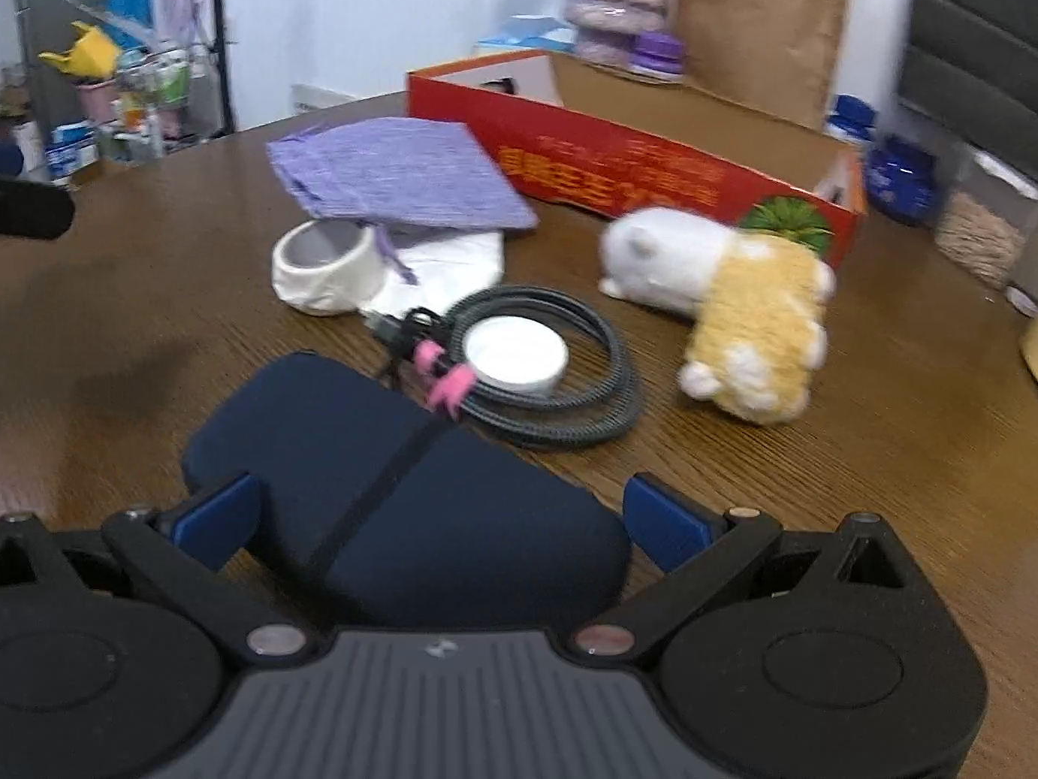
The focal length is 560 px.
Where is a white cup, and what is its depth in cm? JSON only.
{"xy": [330, 269], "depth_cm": 24.8}
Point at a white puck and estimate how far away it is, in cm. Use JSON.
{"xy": [517, 359], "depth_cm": 22.4}
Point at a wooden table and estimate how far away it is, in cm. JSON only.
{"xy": [89, 329], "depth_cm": 25.5}
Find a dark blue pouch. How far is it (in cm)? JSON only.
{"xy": [382, 479], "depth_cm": 13.1}
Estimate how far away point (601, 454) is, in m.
0.208
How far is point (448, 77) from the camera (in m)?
0.421
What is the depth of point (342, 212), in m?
0.253
